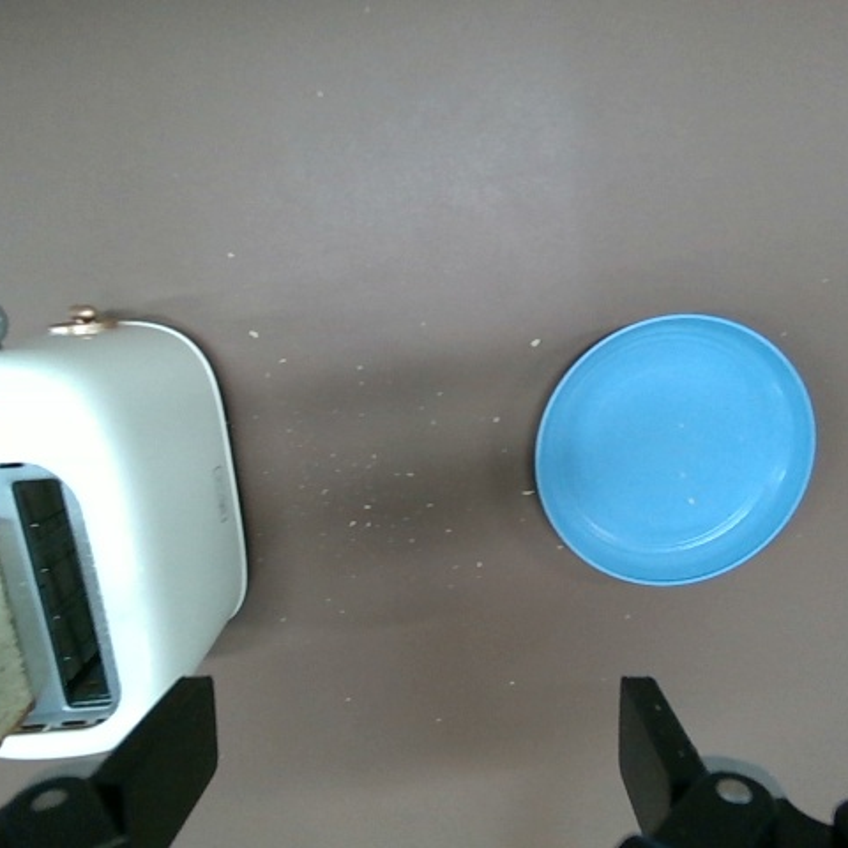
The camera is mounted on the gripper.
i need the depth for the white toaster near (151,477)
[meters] About 0.373m
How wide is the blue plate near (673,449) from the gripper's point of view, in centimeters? About 20.0cm
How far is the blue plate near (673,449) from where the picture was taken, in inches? About 19.7in
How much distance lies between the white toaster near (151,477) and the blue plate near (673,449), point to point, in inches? About 13.7in
